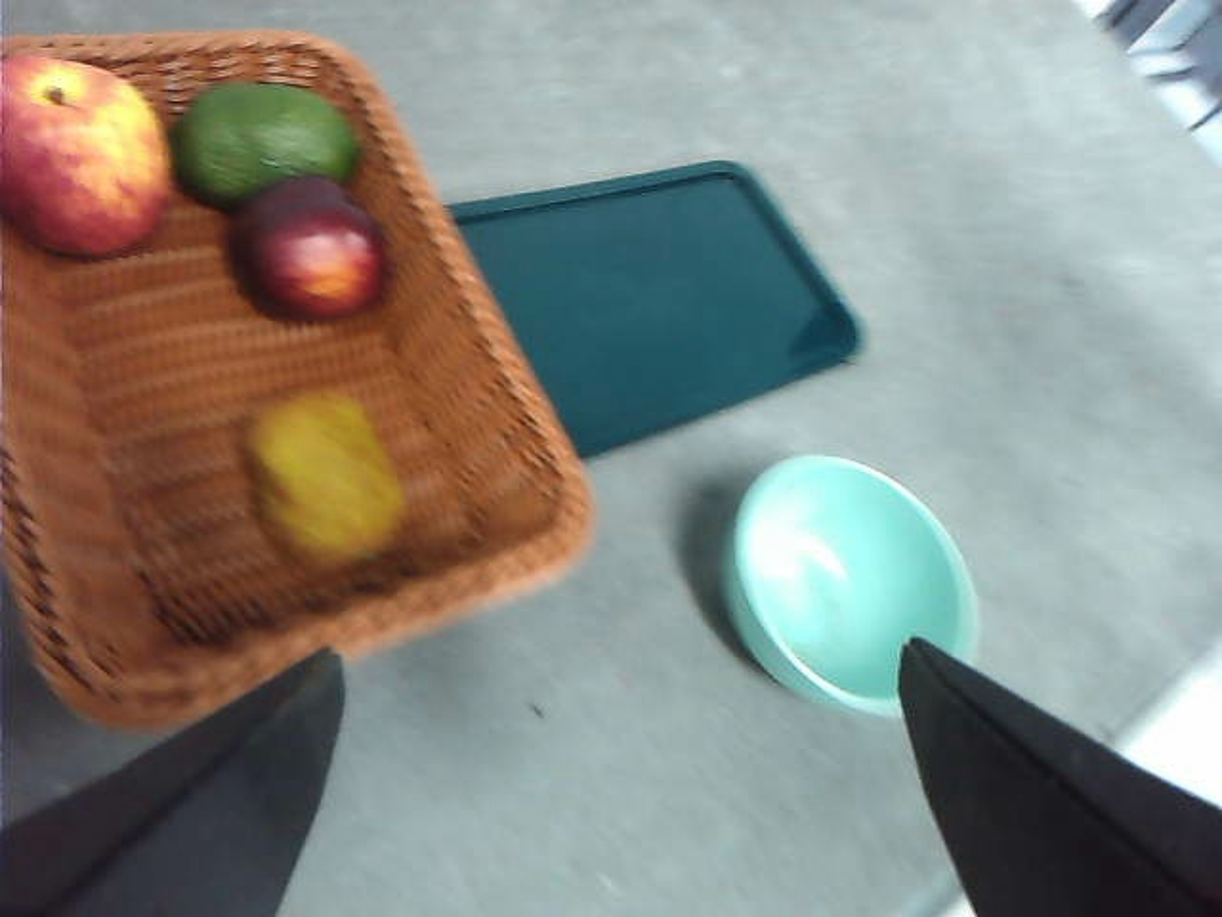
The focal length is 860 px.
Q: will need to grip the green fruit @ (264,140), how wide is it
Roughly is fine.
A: The green fruit @ (264,140) has a width of 2 in.
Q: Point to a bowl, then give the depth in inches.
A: (848,579), 18 in
